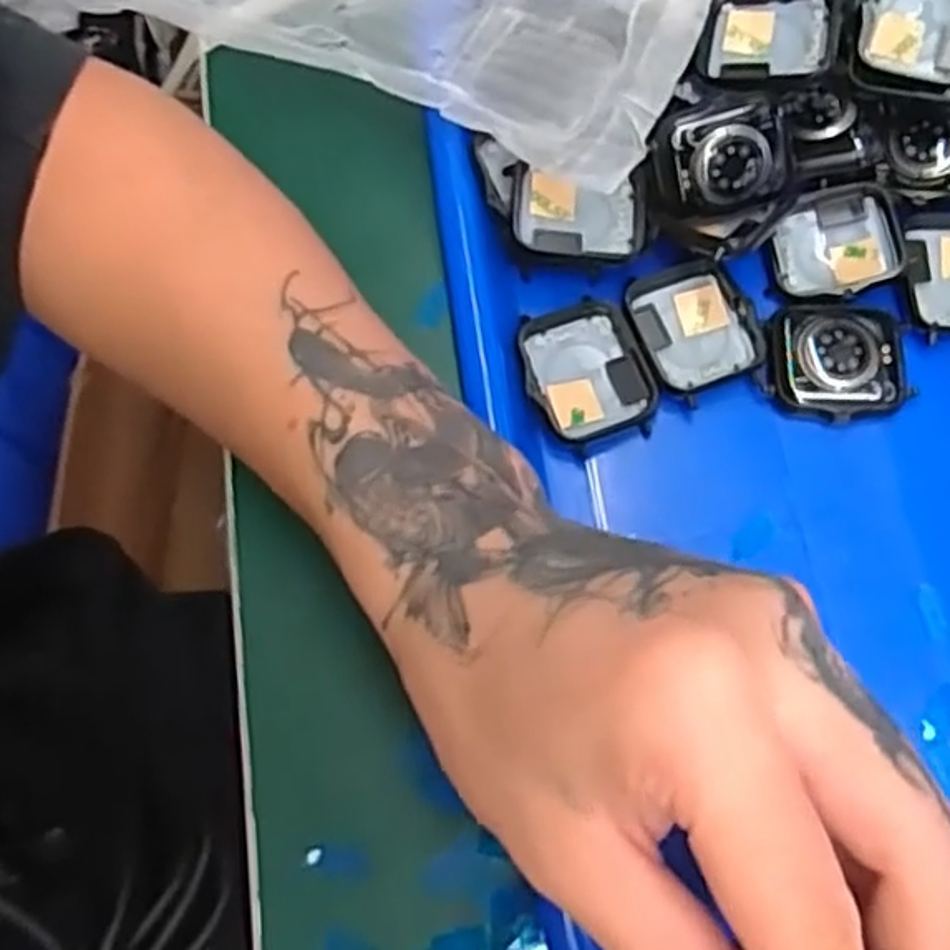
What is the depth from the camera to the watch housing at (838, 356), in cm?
32.0
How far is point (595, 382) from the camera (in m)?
0.311
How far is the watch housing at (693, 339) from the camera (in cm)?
32.4
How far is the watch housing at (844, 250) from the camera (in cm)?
33.3
